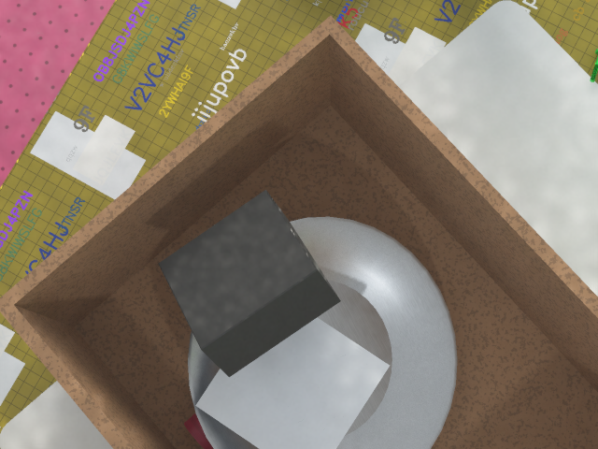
Q1. What's the distance from my viewpoint to the tile at (297, 391)? Use mm.
A1. From where the picture was taken, the tile at (297, 391) is about 758 millimetres away.

Q2. What's the distance from my viewpoint to the box at (247, 284)? Use mm.
A2. From where the picture was taken, the box at (247, 284) is about 704 millimetres away.

Q3. What's the distance from my viewpoint to the surface at (161, 186)? Use mm.
A3. From where the picture was taken, the surface at (161, 186) is about 738 millimetres away.

Q4. What's the distance from my viewpoint to the surface at (389, 249)? Use mm.
A4. From where the picture was taken, the surface at (389, 249) is about 830 millimetres away.

Q5. What's the distance from my viewpoint to the surface at (377, 143)? Use mm.
A5. From where the picture was taken, the surface at (377, 143) is about 859 millimetres away.

